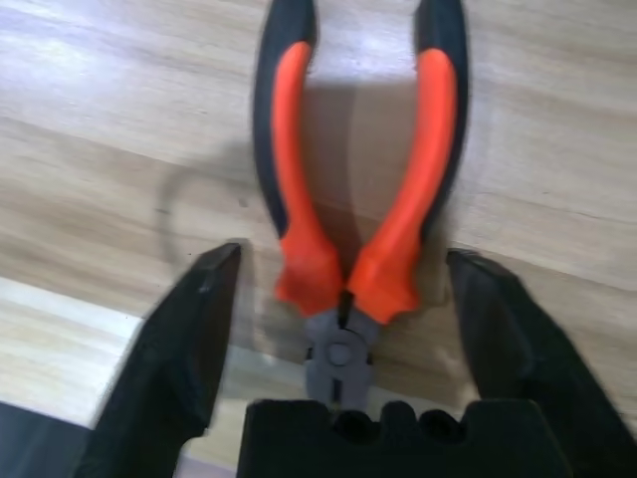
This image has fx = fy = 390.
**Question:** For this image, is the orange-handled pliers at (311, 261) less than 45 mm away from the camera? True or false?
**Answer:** false

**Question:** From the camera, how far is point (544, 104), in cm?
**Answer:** 11.3 cm.

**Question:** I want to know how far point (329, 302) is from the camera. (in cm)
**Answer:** Around 11.4 cm.

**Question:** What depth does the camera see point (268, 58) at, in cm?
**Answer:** That's 10.0 cm.

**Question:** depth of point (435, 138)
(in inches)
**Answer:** Close to 4.0 in.

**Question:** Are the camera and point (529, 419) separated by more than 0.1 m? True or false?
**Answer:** false

